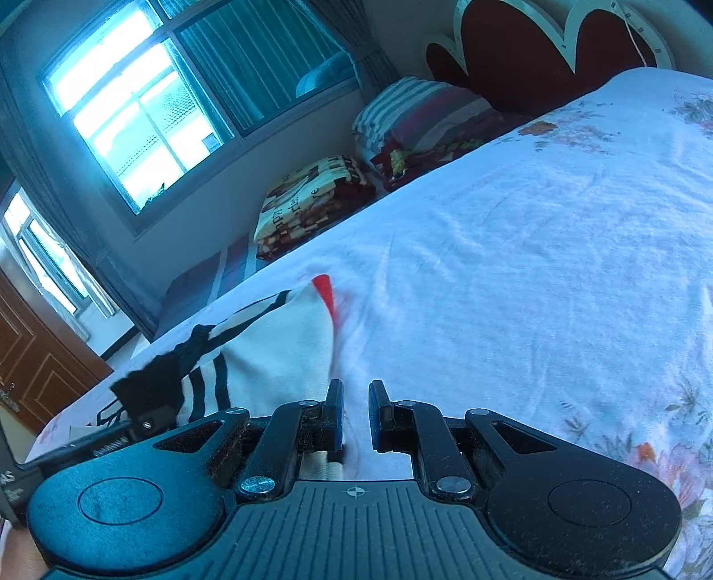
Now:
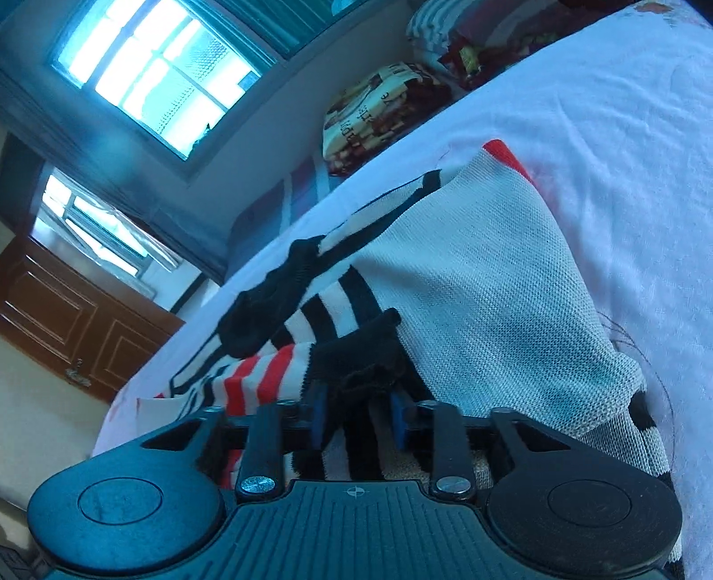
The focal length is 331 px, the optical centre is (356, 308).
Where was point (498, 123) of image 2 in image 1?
[343, 255]
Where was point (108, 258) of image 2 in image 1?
[50, 289]
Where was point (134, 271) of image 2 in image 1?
[72, 309]
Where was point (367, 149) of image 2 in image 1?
[293, 238]
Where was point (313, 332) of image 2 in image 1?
[193, 391]
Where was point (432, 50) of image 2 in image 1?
[369, 148]
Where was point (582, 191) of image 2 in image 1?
[361, 316]
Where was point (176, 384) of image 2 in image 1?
[102, 417]
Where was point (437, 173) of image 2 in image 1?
[286, 293]
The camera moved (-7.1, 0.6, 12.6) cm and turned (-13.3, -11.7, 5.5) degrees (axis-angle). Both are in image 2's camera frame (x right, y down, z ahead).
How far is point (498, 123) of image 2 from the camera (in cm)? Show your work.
In image 1: (343, 255)
Lens distortion: too large to triangulate
Depth by eye ≈ 23.4 cm
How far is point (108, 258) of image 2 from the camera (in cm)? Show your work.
In image 1: (50, 289)
Lens distortion: too large to triangulate
Depth by eye ≈ 309.3 cm
